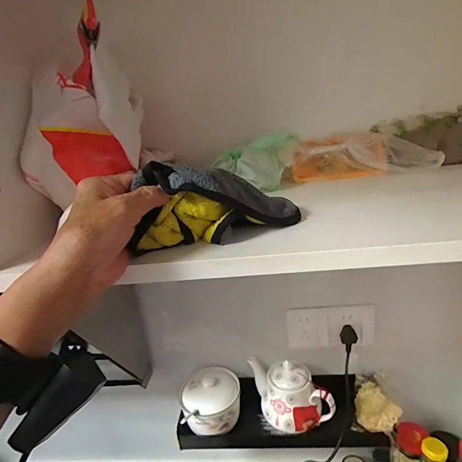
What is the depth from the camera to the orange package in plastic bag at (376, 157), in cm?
52.1
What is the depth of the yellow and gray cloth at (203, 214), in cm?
30.9
